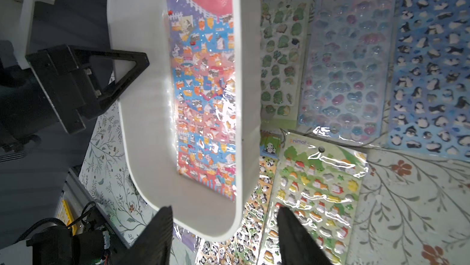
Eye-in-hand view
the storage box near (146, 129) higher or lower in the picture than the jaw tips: higher
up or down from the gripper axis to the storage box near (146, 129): down
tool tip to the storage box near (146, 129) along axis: 15 cm
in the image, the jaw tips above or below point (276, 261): above
